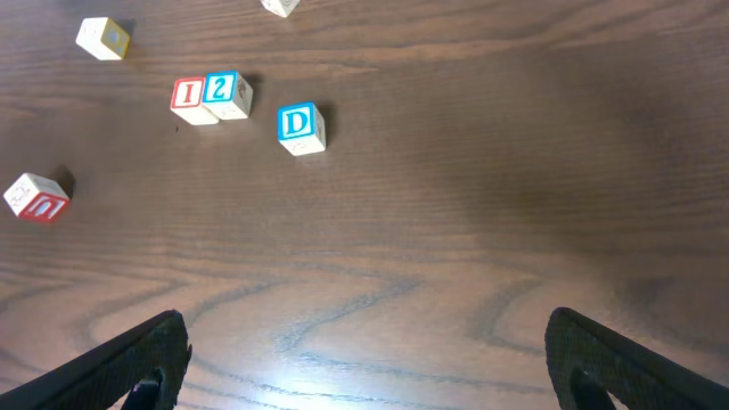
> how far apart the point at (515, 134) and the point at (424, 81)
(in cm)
8.6
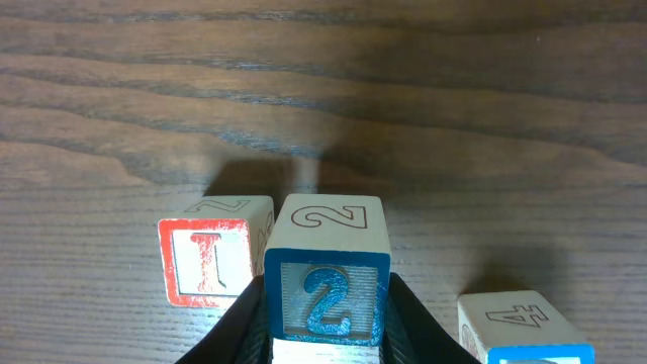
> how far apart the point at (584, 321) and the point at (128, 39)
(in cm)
20.2
